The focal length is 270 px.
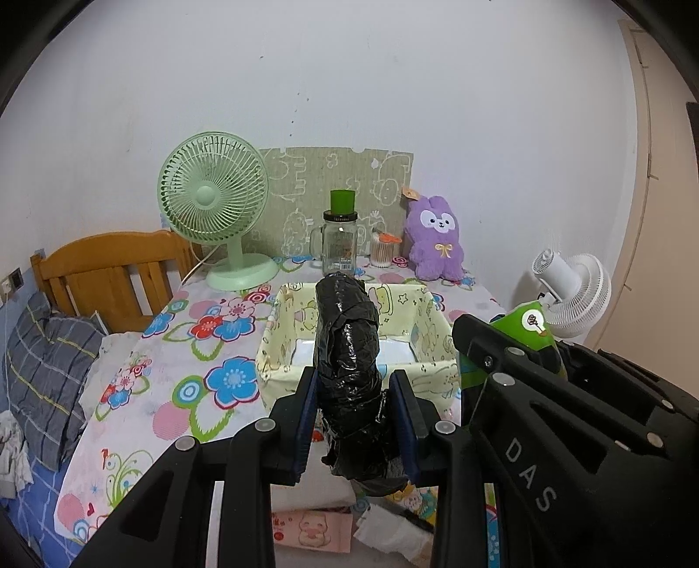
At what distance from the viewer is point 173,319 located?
1.395 feet

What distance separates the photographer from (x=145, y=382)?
0.954 feet

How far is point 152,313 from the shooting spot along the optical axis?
2.312ft

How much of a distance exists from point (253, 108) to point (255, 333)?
528mm

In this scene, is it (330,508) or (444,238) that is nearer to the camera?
(330,508)

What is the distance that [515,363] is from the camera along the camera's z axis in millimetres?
75

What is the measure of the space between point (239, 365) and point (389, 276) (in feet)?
1.262

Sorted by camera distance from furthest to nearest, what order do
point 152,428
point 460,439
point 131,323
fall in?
point 131,323
point 152,428
point 460,439

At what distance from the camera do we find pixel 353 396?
0.096 metres

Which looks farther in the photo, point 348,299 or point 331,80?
point 331,80

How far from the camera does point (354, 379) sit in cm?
9.8

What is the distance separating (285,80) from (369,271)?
523 mm

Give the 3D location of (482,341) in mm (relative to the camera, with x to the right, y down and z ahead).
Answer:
(55, 15, 104)

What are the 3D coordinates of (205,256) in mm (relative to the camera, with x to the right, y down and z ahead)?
(-408, -136, 657)

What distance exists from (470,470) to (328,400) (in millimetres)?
59

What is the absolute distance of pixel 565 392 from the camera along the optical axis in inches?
2.18

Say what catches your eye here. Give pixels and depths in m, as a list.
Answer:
- box (432, 327): 0.310 m
- pink pack (313, 531): 0.165 m

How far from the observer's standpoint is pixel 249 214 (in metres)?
0.441
